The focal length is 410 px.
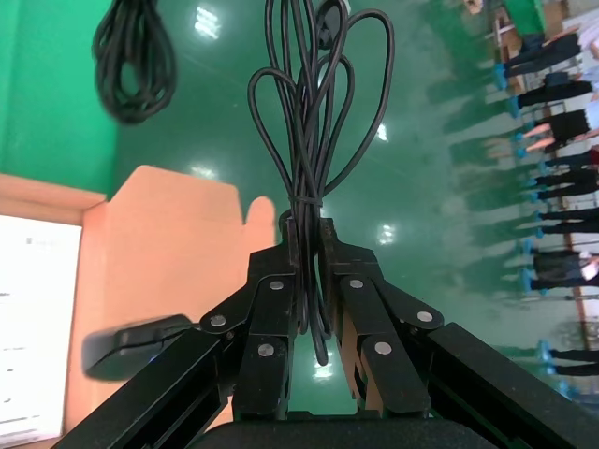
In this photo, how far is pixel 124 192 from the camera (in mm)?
403

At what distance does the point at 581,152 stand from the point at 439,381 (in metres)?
4.551

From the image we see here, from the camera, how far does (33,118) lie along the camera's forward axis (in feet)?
1.285

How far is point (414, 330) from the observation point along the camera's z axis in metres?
0.099

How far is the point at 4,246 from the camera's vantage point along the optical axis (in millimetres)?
357

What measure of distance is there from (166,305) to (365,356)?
35.6cm

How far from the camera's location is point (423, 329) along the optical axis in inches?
3.83

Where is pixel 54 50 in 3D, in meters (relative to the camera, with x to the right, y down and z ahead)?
(-0.260, -0.184, 0.421)

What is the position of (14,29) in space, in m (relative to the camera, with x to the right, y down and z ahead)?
(-0.285, -0.195, 0.395)

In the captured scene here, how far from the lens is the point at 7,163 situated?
36.7 cm

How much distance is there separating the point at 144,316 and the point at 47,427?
0.129 metres

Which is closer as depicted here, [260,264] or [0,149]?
[260,264]

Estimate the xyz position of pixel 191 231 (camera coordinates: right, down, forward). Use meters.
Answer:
(-0.118, 0.008, 0.441)

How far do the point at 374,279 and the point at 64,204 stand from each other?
373 mm

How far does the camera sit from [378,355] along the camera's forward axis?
0.282 feet

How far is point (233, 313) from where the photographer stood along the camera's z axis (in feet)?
0.338

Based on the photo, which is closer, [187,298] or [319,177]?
[319,177]

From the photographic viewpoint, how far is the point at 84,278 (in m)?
0.388

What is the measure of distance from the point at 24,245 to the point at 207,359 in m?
0.368

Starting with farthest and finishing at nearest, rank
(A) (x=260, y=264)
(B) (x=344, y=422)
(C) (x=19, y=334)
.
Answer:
(C) (x=19, y=334) > (A) (x=260, y=264) > (B) (x=344, y=422)

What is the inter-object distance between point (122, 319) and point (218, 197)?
172mm

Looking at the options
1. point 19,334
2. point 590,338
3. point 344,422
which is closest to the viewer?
point 344,422

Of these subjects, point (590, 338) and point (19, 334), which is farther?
point (590, 338)
